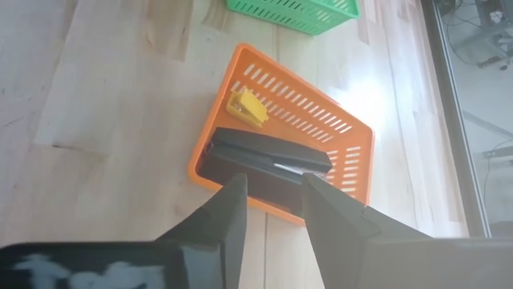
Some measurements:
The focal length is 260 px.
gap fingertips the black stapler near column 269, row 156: 10.1 cm
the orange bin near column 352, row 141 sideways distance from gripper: 8.3 cm to the right
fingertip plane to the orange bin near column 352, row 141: 14.4 cm
